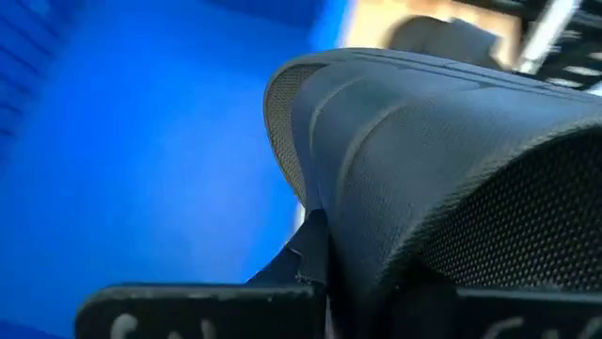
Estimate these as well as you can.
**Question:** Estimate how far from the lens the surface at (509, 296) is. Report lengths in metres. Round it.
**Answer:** 0.03 metres.

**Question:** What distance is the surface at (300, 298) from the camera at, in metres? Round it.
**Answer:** 0.03 metres.

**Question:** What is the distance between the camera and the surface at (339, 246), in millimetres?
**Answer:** 89 millimetres.

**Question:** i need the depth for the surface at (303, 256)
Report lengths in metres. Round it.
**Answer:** 0.07 metres.

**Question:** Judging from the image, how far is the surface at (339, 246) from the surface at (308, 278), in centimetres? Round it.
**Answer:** 3 centimetres.

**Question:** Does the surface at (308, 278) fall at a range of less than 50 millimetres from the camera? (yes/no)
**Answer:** No.

